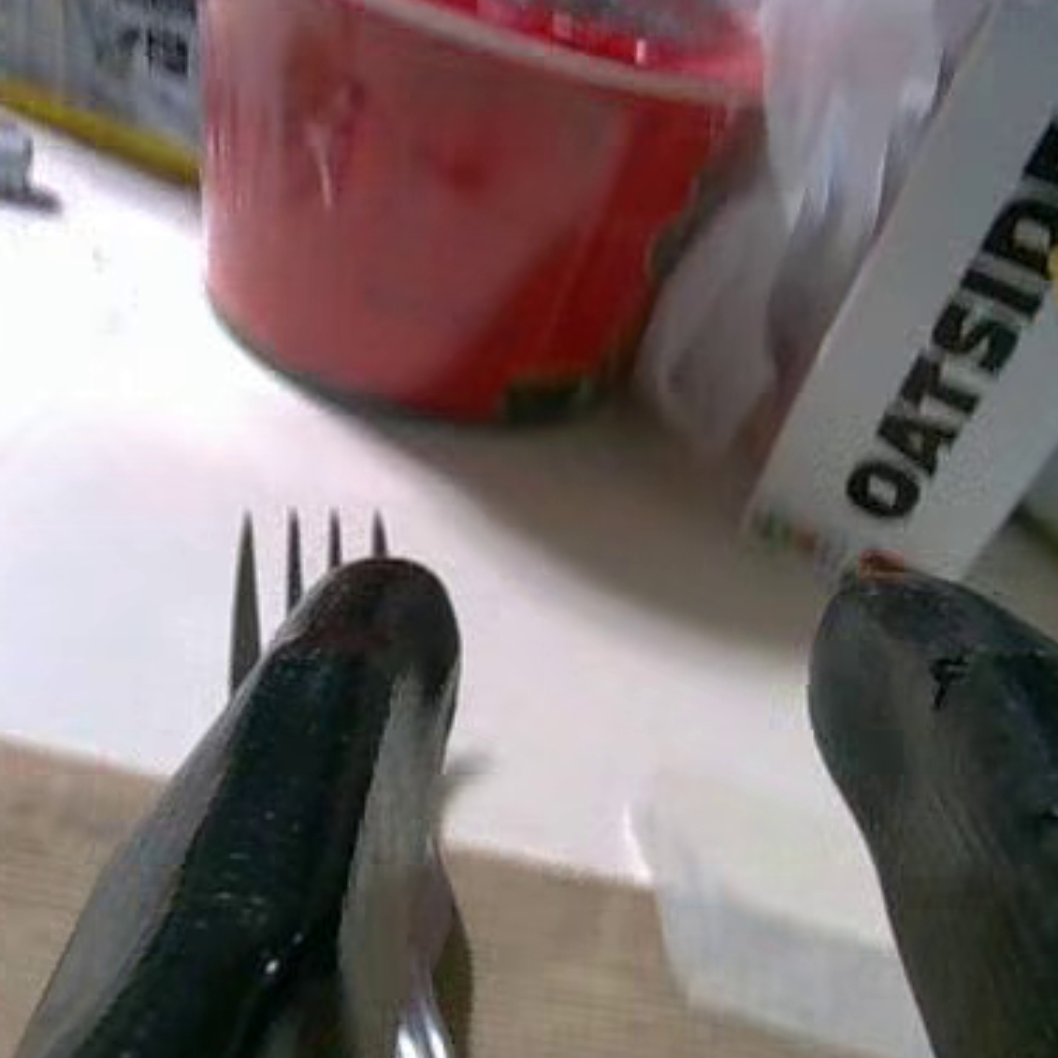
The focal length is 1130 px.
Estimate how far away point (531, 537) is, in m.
0.22
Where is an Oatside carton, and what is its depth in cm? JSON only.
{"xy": [997, 329], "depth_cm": 19.7}
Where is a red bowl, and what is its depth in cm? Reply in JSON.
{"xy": [447, 189], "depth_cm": 21.3}
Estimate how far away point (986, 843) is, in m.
0.07
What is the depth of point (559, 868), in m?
0.16
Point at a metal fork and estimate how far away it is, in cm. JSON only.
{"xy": [245, 624], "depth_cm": 18.0}
